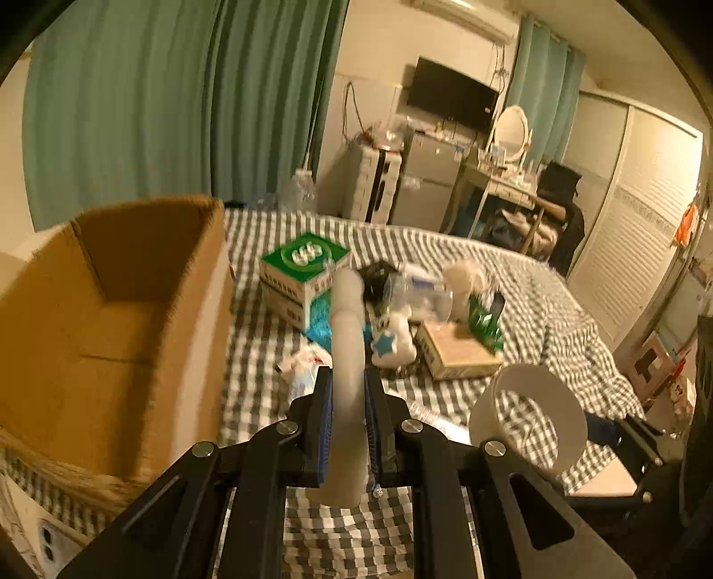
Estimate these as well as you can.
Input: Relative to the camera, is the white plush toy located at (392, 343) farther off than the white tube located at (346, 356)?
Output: yes
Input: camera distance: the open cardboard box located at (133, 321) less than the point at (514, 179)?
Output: yes
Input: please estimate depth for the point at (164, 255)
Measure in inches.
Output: ~10.7 in
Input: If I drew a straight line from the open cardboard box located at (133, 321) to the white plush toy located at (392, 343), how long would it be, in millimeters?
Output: ~327 mm
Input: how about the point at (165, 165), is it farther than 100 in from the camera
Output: no
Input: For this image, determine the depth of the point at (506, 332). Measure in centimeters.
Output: ~40.7 cm
